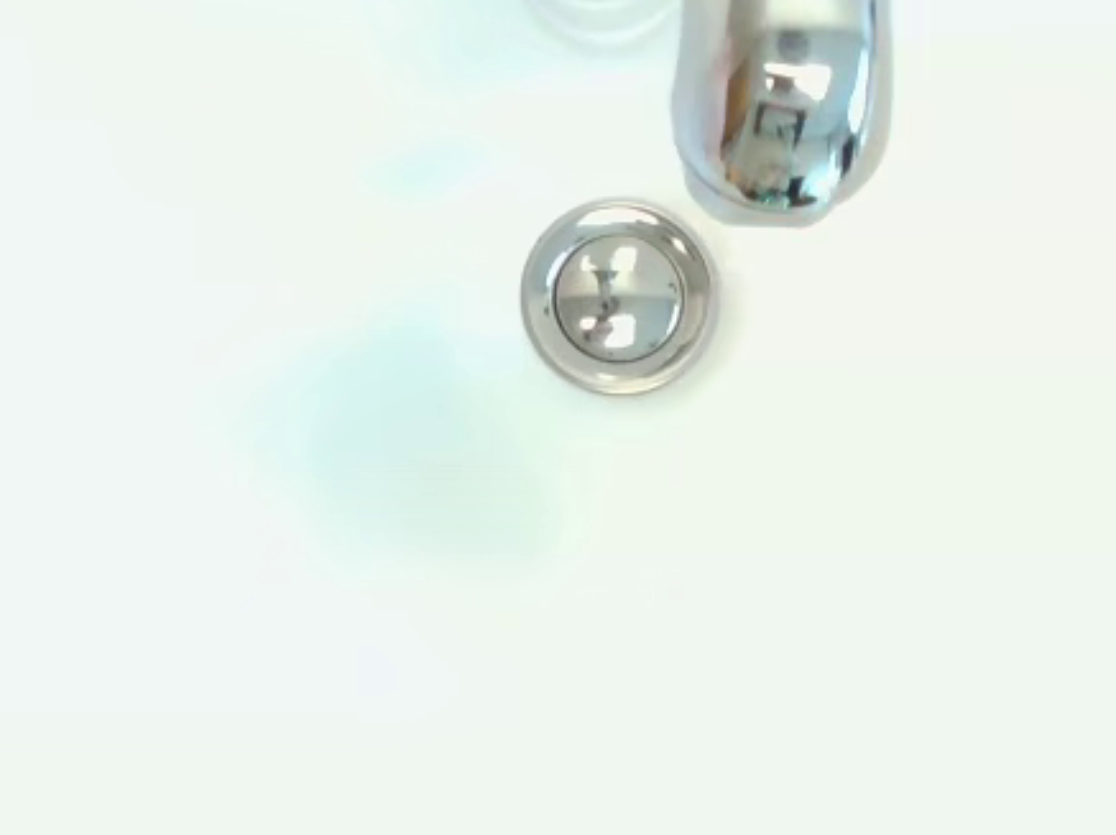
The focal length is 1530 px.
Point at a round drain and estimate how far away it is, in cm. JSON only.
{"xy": [616, 279], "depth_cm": 44.7}
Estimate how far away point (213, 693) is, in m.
0.46
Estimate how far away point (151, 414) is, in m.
0.46
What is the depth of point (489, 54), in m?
0.46
